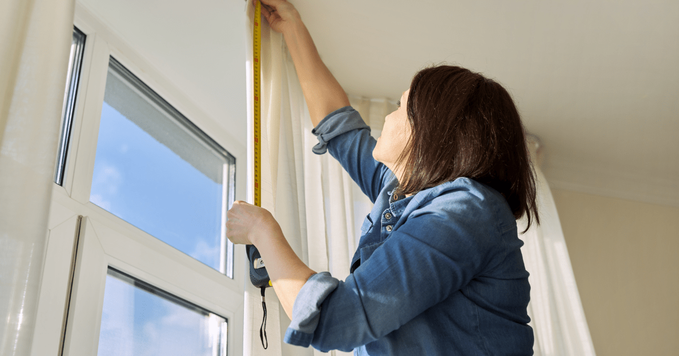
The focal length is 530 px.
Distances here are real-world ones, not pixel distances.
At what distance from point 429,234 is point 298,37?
3.94ft

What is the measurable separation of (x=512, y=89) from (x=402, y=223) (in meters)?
1.80

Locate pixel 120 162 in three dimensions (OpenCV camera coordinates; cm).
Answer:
(-69, -5, 169)

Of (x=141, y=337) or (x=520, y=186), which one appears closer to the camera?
(x=520, y=186)

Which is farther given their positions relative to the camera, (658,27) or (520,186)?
(658,27)

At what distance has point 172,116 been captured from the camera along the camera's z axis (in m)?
2.07

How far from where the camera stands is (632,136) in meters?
2.95

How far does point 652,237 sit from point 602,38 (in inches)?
67.4

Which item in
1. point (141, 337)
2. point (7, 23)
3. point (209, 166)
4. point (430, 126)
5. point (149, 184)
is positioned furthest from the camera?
point (209, 166)

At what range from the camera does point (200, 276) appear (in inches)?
73.2

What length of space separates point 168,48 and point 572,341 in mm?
2202

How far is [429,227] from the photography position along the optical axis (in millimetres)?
924

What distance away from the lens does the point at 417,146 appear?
1.17 meters

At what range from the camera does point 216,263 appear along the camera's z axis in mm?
2070

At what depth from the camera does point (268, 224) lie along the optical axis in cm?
111

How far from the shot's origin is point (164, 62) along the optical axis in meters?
1.98

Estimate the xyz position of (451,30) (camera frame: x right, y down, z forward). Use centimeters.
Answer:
(47, -61, 221)

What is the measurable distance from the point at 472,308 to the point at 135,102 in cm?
141

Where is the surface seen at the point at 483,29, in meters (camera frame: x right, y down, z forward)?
(0.59, -0.61, 2.20)

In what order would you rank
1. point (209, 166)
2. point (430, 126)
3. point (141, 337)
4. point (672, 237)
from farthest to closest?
point (672, 237), point (209, 166), point (141, 337), point (430, 126)

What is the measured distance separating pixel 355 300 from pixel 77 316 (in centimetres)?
81

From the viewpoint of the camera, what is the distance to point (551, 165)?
320cm

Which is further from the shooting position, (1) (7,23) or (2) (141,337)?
(2) (141,337)
